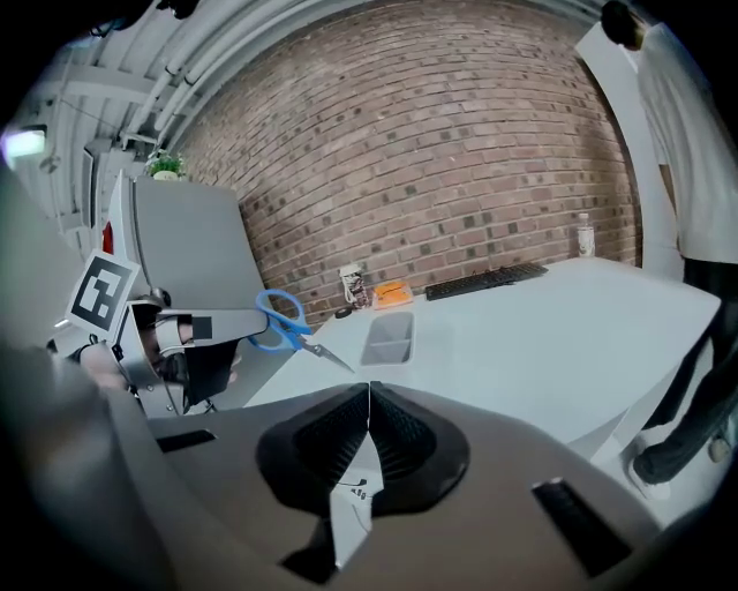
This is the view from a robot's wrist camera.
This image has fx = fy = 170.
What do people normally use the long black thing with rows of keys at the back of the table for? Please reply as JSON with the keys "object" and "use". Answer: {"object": "keyboard", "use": "typing text and commands into a computer"}
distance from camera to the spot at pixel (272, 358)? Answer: 730 millimeters
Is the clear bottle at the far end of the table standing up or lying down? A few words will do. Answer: Standing upright
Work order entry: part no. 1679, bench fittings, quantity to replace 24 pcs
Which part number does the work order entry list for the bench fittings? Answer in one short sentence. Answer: The part number listed is 1679.
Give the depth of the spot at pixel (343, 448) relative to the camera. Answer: 76 millimeters
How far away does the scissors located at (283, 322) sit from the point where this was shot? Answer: 182 millimeters
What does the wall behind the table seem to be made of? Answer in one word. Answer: Brick
